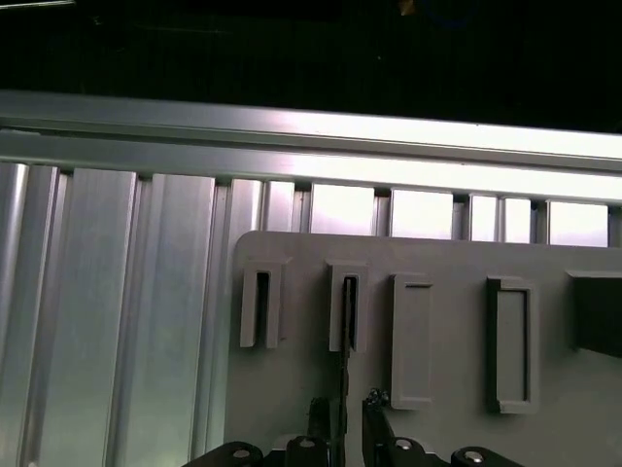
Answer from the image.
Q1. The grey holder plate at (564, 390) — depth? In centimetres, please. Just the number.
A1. 18.0

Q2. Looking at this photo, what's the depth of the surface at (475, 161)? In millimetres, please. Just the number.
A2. 194

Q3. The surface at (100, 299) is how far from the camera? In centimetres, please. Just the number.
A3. 18.3

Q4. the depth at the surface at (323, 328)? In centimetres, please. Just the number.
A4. 17.9

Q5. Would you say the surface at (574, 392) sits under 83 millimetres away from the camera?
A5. No

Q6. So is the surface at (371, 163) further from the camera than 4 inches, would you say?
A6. Yes

